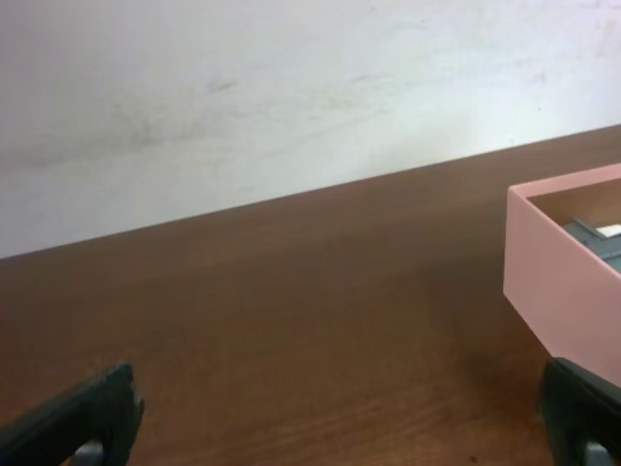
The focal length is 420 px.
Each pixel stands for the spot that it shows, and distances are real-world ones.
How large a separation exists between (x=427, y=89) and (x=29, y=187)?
0.550 m

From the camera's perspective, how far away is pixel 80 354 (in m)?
0.403

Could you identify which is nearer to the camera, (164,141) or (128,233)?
(164,141)

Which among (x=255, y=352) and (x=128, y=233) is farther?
(x=128, y=233)

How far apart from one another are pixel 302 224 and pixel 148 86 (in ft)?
0.842

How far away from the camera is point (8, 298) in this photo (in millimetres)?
519

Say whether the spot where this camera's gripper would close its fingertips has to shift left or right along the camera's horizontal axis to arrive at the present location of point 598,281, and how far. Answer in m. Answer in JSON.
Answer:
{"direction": "right", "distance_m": 0.152}

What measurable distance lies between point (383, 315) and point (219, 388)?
0.147 meters

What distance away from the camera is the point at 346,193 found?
592mm

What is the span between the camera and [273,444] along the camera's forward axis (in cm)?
27.9

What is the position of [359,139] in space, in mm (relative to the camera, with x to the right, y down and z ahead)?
(70, -133, 595)

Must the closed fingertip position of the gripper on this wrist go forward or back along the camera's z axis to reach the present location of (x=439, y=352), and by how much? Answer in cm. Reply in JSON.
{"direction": "forward", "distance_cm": 22.0}

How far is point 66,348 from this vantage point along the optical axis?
41.3cm

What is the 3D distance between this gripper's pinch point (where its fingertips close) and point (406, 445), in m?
0.199

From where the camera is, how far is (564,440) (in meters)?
0.081

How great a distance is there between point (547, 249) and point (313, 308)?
207 mm

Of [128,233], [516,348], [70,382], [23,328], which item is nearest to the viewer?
[516,348]

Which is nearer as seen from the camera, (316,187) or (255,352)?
(255,352)

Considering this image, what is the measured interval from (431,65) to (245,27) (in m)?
0.248

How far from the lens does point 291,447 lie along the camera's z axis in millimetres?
275

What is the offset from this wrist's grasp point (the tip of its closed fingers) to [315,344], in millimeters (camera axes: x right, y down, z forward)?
(-2, 60, 257)

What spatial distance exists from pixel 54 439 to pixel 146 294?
42.0 cm

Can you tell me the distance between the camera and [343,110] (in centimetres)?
57.5

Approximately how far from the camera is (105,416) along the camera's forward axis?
85 mm

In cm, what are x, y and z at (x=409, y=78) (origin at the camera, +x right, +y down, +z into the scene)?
(13.6, -21.1, 56.4)

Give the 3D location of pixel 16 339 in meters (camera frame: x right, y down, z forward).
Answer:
(-0.294, 0.107, 0.442)

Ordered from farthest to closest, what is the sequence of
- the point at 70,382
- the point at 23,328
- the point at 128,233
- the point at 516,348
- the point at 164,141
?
the point at 128,233, the point at 164,141, the point at 23,328, the point at 70,382, the point at 516,348
